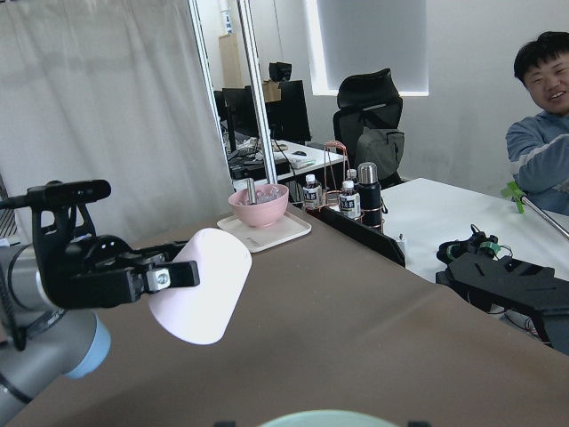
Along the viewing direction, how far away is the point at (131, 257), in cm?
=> Approx. 39.9 cm.
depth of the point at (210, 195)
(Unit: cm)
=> Approx. 210.6 cm.
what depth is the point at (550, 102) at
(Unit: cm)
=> Approx. 141.0 cm.
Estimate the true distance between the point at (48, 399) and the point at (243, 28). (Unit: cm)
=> Approx. 117.9 cm.
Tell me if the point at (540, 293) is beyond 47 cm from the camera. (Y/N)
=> Y.
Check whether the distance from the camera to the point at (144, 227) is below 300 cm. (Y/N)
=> Y.
